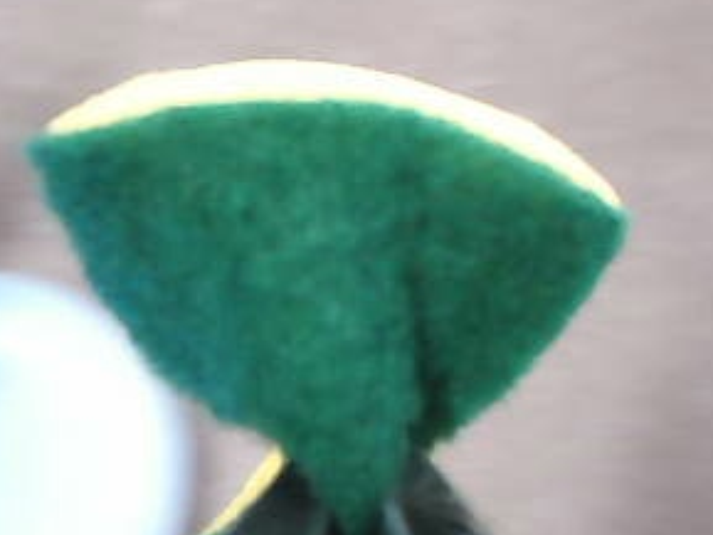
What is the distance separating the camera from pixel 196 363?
0.123m

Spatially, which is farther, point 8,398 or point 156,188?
point 8,398

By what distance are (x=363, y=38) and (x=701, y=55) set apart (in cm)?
18.2

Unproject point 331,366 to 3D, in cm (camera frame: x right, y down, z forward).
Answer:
(-0.3, 1.0, 11.8)

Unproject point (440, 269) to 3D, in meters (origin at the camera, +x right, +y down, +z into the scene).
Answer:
(0.009, 0.000, 0.123)

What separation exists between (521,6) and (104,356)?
0.313 m

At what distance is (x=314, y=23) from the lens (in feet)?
2.021

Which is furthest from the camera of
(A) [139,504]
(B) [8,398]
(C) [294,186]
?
(B) [8,398]

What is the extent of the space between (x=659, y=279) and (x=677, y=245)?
0.076 ft

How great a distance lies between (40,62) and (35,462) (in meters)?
0.246

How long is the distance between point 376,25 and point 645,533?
317mm

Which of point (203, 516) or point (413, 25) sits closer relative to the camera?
point (203, 516)

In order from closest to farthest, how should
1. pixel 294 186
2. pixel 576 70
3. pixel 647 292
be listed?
1. pixel 294 186
2. pixel 647 292
3. pixel 576 70

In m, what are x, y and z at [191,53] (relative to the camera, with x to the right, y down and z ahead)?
(-0.090, -0.117, 0.602)

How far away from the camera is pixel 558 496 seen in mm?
438

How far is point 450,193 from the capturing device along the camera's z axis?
0.122 metres

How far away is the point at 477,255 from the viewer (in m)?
0.124

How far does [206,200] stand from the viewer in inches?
4.74

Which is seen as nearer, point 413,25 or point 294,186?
point 294,186

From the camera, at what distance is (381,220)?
120 millimetres

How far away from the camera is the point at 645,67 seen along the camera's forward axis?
0.591 metres

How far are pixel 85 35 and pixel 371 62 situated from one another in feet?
0.521

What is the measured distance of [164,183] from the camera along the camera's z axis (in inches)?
4.77
